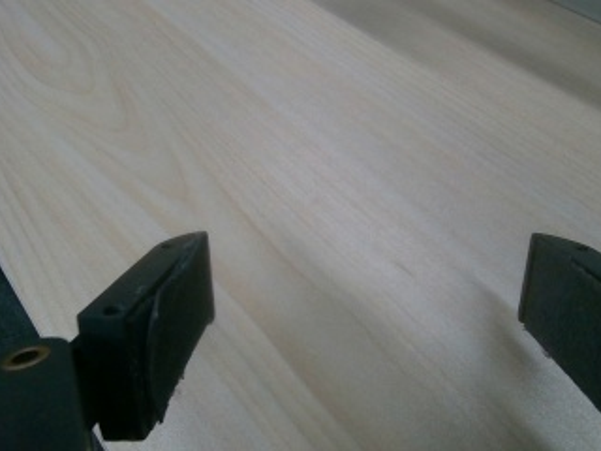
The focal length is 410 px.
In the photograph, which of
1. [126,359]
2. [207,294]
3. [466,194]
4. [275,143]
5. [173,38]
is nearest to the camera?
[126,359]

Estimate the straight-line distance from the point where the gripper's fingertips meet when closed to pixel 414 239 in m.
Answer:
0.022

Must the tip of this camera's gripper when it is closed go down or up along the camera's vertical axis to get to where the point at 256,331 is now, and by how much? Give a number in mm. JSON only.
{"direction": "down", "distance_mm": 25}

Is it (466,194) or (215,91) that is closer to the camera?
(466,194)

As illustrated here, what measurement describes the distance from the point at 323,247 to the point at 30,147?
12.7cm

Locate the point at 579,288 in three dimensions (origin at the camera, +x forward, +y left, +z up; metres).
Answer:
(0.073, -0.052, -0.012)

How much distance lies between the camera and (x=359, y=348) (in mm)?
113

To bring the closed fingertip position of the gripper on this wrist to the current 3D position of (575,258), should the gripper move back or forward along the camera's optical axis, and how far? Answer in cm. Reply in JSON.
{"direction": "back", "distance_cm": 3.7}

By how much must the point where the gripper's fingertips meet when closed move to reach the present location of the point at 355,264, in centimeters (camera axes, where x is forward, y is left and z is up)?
(1.2, -0.1, -0.5)

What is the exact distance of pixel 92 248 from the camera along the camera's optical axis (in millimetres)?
142

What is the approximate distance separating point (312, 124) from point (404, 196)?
1.74 inches

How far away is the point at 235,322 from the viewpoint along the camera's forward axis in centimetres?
12.3

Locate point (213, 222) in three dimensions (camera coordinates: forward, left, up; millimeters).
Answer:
(139, 29, 1)

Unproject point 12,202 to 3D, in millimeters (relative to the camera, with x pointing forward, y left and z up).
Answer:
(158, 106, 9)

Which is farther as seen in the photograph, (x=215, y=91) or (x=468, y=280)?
(x=215, y=91)

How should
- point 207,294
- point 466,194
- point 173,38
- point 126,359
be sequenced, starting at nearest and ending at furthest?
point 126,359 < point 207,294 < point 466,194 < point 173,38

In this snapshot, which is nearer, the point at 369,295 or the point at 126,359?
the point at 126,359

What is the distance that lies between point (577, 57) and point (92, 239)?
18.4 centimetres

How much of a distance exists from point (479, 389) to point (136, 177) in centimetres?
13.2

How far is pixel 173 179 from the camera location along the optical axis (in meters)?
0.149

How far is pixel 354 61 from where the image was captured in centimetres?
15.9

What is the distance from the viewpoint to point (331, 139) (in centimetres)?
14.5

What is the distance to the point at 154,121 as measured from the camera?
0.535ft

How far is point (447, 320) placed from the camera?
0.112m

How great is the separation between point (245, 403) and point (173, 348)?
44 millimetres

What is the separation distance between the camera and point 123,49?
18.6 centimetres

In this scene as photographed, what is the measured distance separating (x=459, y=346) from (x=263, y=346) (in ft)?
0.179
